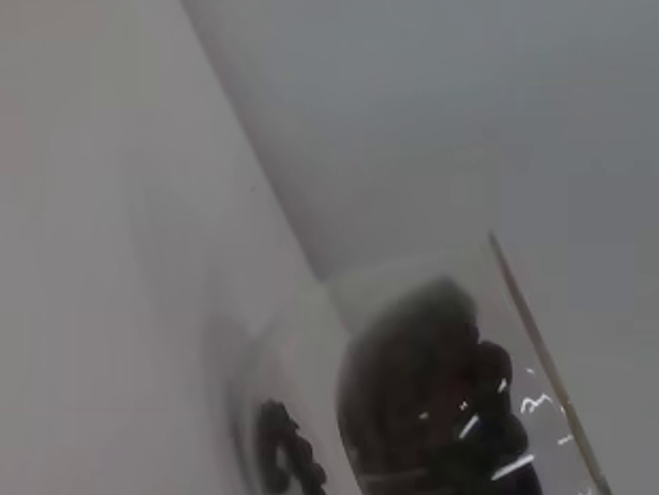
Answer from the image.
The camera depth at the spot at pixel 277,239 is 50.5 cm.
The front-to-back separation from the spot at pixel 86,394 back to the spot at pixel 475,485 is 6.4 cm.
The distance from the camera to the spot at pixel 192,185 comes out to 39.3 cm.
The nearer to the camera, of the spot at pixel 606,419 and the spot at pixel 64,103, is the spot at pixel 64,103.
